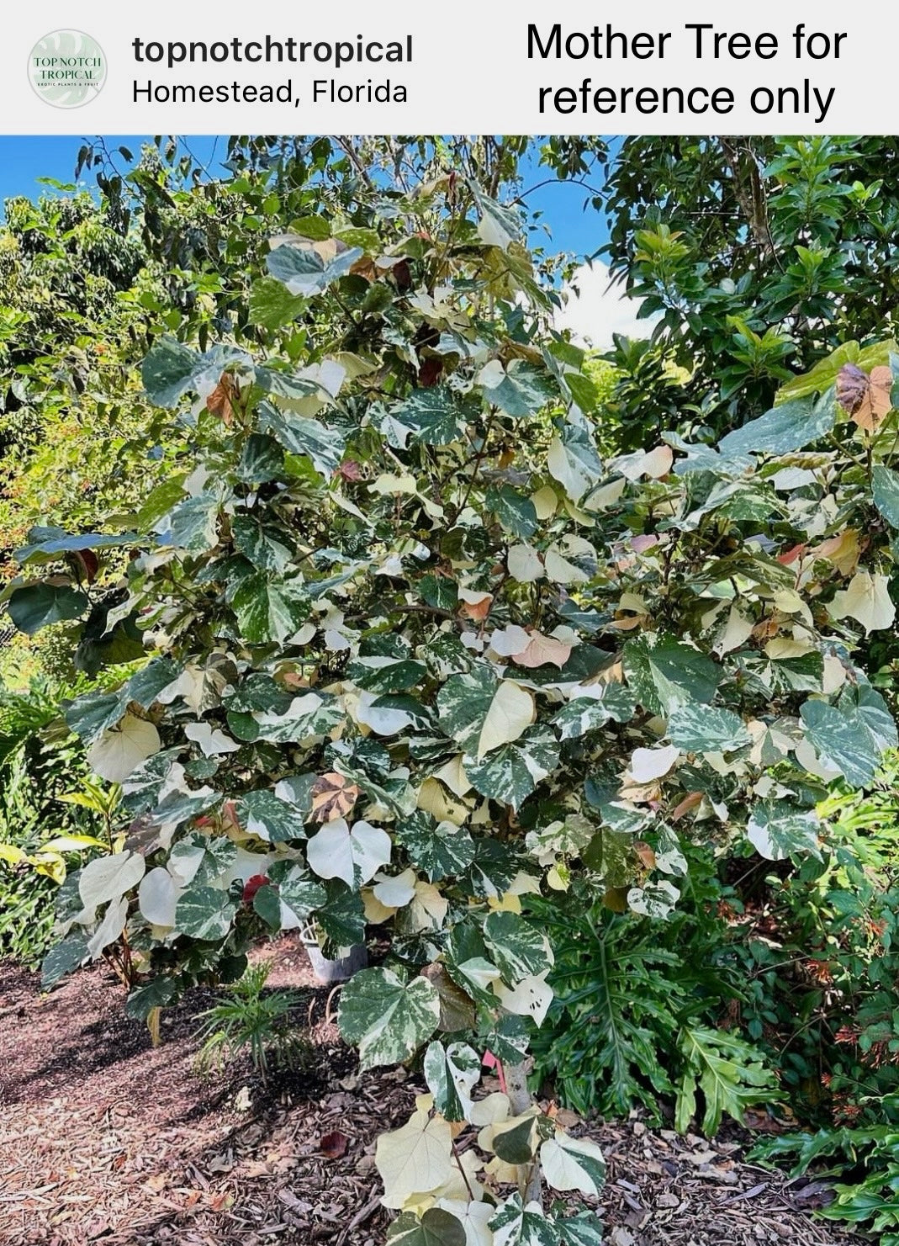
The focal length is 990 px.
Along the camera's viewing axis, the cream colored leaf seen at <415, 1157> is 4.7 ft out.
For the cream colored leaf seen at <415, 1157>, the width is 0.4 ft.
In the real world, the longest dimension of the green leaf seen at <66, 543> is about 0.6 ft.
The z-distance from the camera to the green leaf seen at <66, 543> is 4.5 ft.
